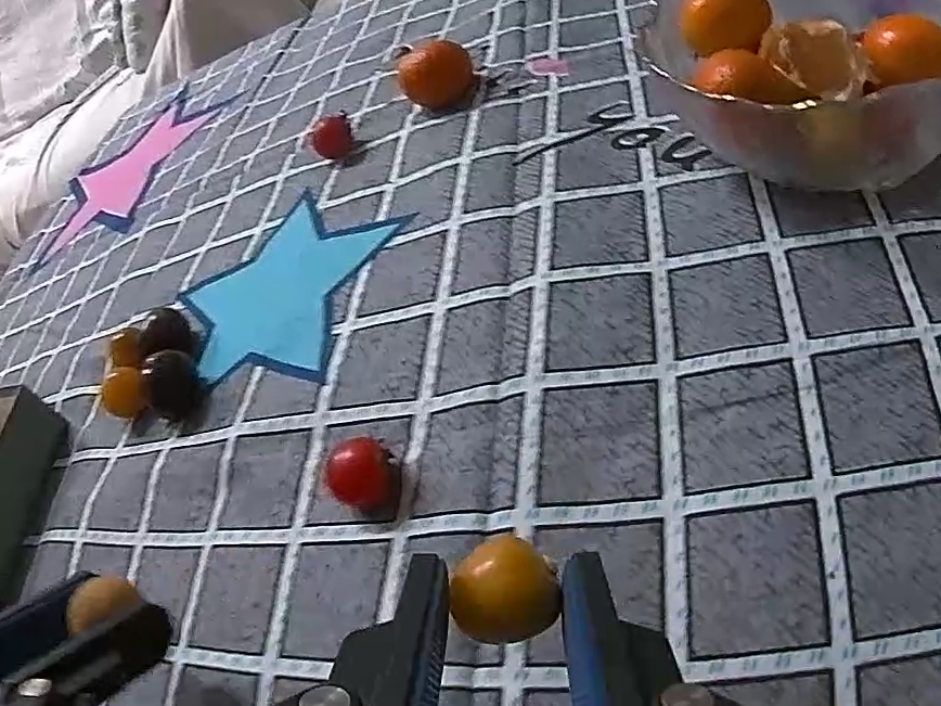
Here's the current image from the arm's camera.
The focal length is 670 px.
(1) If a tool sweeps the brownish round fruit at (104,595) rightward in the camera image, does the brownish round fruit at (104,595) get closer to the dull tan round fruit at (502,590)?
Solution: yes
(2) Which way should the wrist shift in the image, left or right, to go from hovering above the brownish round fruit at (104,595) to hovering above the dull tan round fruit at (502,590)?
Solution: right
